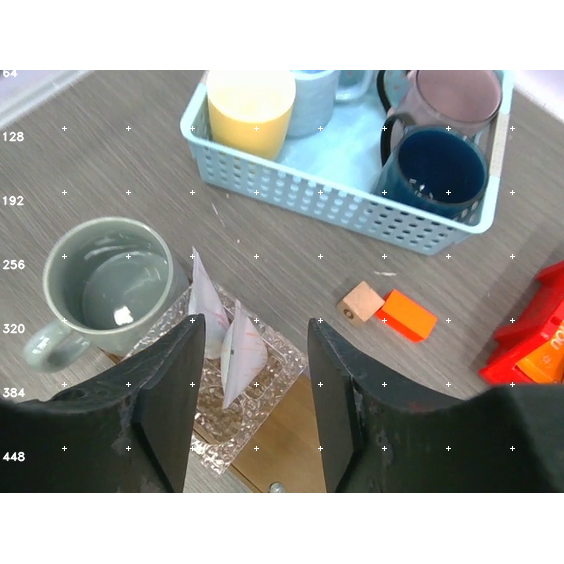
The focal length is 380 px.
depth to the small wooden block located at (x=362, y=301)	0.367 m.
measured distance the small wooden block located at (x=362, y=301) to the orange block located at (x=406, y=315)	0.045 m.
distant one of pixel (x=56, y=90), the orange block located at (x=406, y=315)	Pixel (x=56, y=90).
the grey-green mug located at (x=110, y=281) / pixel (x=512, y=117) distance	0.522 m.
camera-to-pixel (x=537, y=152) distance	0.485 m.
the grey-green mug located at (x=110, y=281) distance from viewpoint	0.344 m.
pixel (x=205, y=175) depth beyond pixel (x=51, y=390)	0.066 m.
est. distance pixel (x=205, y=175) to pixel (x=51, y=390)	0.259 m.
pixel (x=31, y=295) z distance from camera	0.364 m.
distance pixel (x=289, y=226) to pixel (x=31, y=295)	0.273 m.
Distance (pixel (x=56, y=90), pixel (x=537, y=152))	0.595 m.
